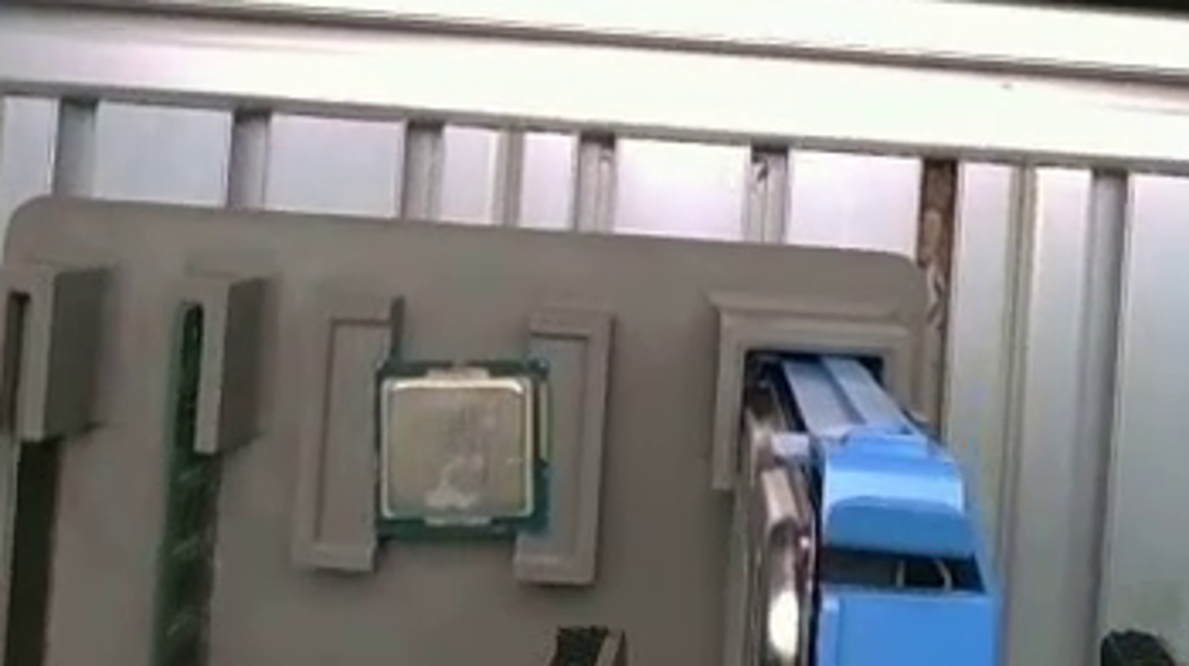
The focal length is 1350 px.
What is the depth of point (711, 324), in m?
0.304
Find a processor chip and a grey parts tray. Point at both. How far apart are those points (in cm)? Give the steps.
Processor chip: pixel (456, 423), depth ≈ 28.9 cm
Grey parts tray: pixel (358, 654), depth ≈ 29.9 cm
Difference across the image ≈ 5.9 cm
Depth difference = 29.9 - 28.9 = 1.0 cm
Straight-line distance = √(difference across the image² + depth difference²) = √(5.9² + 1.0²) = 6.0 cm
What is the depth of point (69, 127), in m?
0.309
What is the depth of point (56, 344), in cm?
27.7
